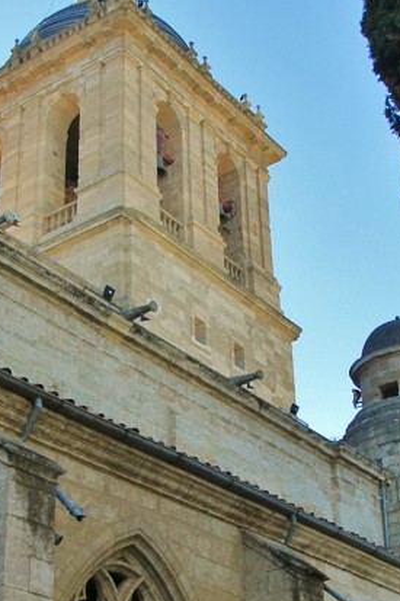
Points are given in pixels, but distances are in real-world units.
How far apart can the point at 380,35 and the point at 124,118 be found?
41.8 feet

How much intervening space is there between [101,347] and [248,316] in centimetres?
820

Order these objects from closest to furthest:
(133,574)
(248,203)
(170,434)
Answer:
(133,574) < (170,434) < (248,203)

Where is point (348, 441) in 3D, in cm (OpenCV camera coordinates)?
(359, 342, 2774)

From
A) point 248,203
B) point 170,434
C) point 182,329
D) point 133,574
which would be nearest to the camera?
point 133,574

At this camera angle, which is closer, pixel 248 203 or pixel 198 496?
pixel 198 496

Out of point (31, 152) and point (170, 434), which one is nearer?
point (170, 434)

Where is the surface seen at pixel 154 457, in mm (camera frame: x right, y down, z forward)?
(-402, 1400, 10193)

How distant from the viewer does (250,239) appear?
2530 cm

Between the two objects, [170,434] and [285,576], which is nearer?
[285,576]

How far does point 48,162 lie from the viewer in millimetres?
23527

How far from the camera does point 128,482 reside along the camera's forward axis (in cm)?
1005

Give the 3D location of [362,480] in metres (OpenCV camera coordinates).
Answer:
(2.89, 3.21, 20.31)

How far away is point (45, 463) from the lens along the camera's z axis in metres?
8.33

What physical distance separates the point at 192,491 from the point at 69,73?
1532 centimetres

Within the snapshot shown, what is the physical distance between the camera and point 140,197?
21654 millimetres

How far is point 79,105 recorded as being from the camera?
2404cm

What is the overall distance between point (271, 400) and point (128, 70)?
7.20m

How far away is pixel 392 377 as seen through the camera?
28.2m

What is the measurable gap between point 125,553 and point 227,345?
12.6 meters

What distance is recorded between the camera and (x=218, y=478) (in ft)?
35.1

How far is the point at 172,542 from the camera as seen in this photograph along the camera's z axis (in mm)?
10269

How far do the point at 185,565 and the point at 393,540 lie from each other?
53.1 ft
